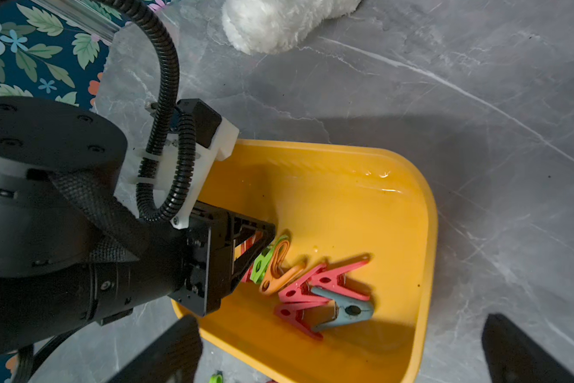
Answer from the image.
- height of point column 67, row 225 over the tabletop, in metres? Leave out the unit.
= 0.202
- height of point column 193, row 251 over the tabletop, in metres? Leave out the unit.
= 0.115
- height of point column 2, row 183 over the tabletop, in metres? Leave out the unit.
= 0.224
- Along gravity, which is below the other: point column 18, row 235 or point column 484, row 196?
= point column 484, row 196
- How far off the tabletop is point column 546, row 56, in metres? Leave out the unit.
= 0.000
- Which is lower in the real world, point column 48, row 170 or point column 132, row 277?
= point column 132, row 277
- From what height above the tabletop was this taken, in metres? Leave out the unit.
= 0.260
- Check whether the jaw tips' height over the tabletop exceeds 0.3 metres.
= Nope.
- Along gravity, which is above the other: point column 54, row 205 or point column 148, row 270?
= point column 54, row 205
